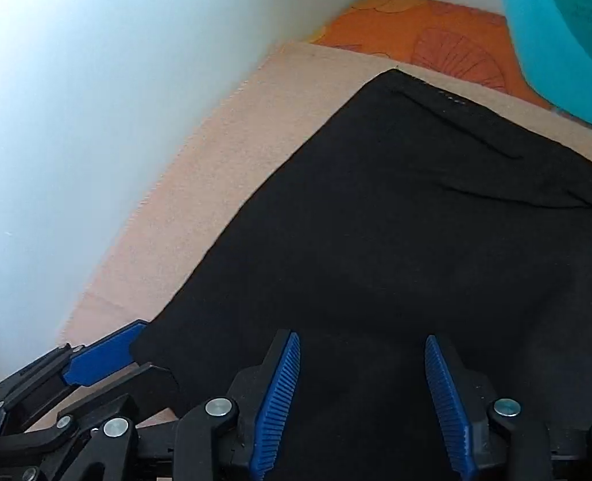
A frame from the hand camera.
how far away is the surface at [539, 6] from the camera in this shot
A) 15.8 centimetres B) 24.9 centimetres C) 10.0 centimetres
C
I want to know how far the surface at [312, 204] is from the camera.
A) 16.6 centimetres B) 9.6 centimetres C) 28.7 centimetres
A
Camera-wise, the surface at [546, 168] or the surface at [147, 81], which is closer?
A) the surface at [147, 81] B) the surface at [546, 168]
B
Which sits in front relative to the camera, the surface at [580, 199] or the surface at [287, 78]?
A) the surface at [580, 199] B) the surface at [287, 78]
A
